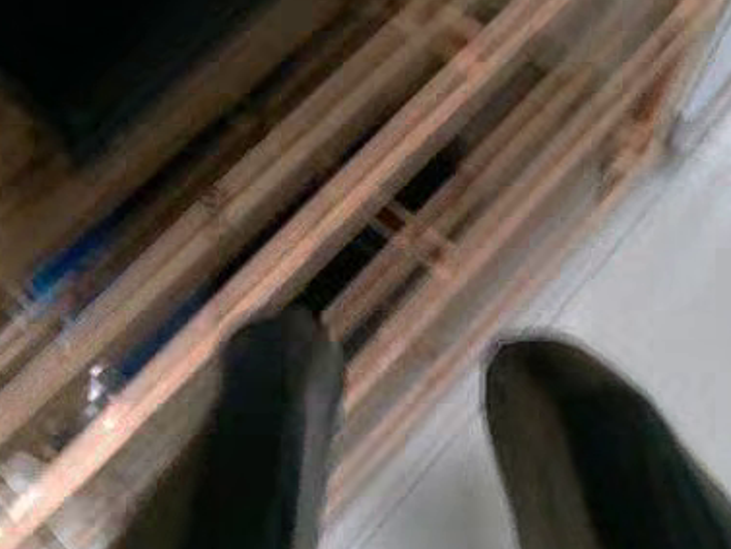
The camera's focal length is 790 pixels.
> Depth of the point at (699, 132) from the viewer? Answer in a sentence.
The range from the camera to the point at (699, 132) is 830mm.
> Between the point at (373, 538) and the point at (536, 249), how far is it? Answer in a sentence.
The point at (373, 538) lies at a distance from the point at (536, 249) of about 313mm.
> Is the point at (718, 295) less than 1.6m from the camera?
yep
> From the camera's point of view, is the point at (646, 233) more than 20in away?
yep
